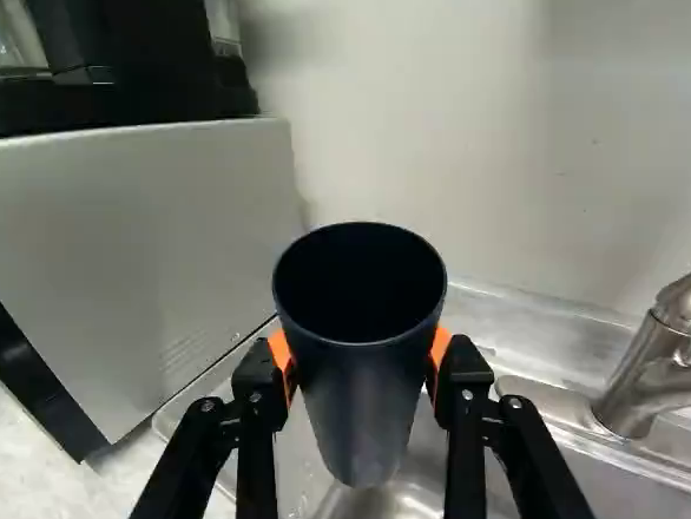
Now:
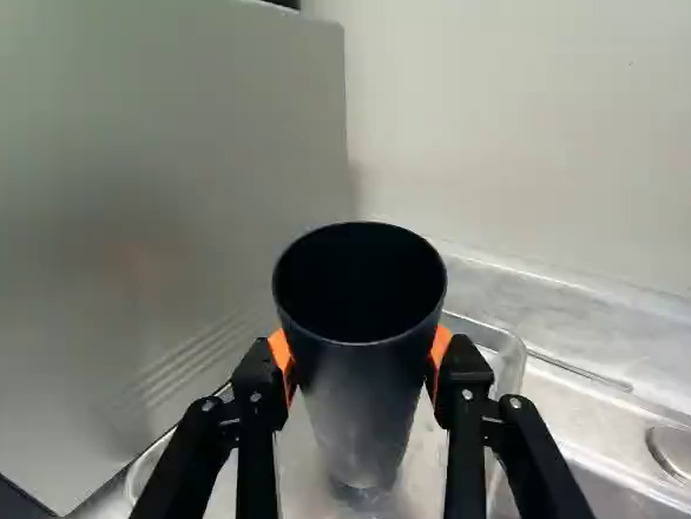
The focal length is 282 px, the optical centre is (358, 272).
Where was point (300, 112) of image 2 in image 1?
[260, 178]
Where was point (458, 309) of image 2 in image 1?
hidden
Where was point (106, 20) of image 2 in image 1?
[146, 155]
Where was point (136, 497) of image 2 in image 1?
[159, 431]
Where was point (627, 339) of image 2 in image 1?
[490, 319]
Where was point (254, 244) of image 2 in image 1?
[232, 266]
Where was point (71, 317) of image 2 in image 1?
[126, 315]
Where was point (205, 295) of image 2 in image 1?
[201, 301]
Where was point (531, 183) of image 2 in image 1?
[422, 217]
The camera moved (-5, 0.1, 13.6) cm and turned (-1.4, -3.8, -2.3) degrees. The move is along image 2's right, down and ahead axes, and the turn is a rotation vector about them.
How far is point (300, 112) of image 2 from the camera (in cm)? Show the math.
In image 1: (260, 178)
Lens distortion: small
With the camera's turn undone = (260, 178) rotated by (1.4, 3.8, 2.3) degrees = (284, 169)
Disparity in y = 169 - 112 = 57 px
Pixels from centre = 169 - 272 = -103 px
Depth = (focal length * move down - pixels from centre * move ahead) / disparity = (282 * 0.1 - (-103) * 13.6) / 57 = (28.2 - (-1400.8)) / 57 = 1429 / 57 = 25.1 cm
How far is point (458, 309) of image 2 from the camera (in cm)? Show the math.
In image 1: hidden, so can't triangulate
Depth by eye ~ 37.9 cm
